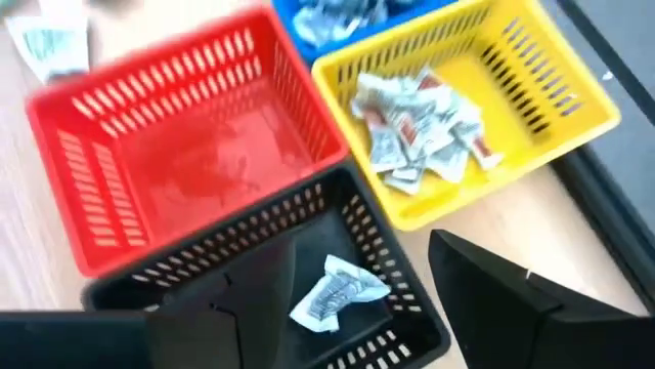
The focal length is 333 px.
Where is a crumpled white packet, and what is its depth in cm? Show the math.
Location: (333, 292)
Opposite edges: (321, 330), (361, 268)
Apparent size = sqrt((361 - 321)^2 + (330 - 268)^2) = 74 px
Real size ≈ 4.4 cm
Distance = focal length * real size / apparent size = 333 * 4.4 / 74 = 19.8 cm
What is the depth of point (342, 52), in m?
0.199
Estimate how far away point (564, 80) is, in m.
0.209
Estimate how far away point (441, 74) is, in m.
0.256
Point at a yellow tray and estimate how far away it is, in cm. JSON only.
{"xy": [517, 131], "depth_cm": 24.6}
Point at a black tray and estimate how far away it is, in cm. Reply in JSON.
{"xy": [378, 246], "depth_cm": 19.0}
